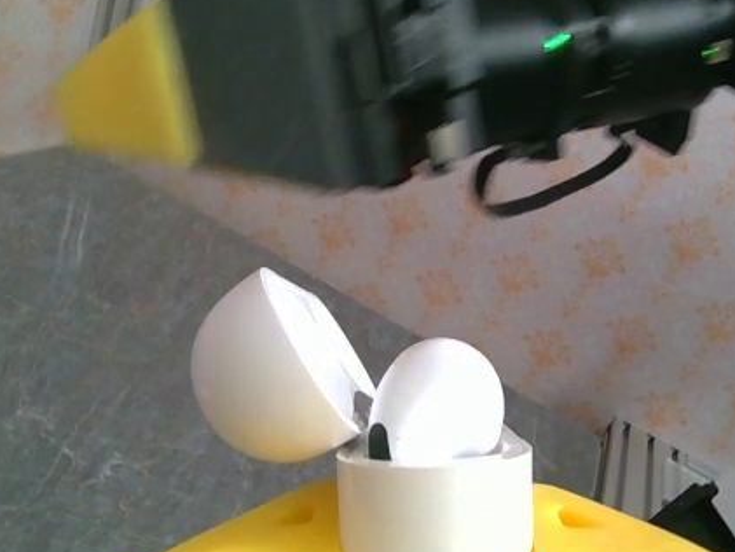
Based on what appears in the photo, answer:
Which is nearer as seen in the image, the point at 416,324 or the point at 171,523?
the point at 171,523

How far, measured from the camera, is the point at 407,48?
0.17 m

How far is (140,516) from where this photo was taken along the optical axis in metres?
0.45

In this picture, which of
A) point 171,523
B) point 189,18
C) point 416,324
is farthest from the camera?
point 416,324

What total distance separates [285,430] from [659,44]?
188 millimetres

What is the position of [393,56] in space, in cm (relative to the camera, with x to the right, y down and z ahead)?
(0.7, -5.3, 16.7)

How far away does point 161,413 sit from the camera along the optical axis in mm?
536

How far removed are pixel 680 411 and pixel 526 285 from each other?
0.22 m

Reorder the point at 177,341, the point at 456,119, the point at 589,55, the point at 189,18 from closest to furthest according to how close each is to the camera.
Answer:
the point at 189,18 < the point at 456,119 < the point at 589,55 < the point at 177,341

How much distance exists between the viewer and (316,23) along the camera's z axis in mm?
153

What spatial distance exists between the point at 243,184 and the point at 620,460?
1.753 feet

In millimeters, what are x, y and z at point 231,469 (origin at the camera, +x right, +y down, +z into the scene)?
(-98, 140, 511)

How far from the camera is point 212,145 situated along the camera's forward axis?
0.506 feet

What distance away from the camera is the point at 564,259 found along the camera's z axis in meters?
0.72

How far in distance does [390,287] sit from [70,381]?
0.38 metres

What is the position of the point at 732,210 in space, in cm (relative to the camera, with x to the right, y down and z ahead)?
(35.7, -6.4, 64.0)

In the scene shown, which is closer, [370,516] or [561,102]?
[370,516]

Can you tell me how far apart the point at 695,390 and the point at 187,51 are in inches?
27.71

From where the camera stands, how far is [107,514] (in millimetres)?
447

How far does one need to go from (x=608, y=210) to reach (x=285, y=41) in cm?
59.8

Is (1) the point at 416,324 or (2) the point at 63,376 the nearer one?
(2) the point at 63,376

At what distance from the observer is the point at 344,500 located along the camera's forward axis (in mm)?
71

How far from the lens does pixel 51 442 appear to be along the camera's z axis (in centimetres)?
47.9
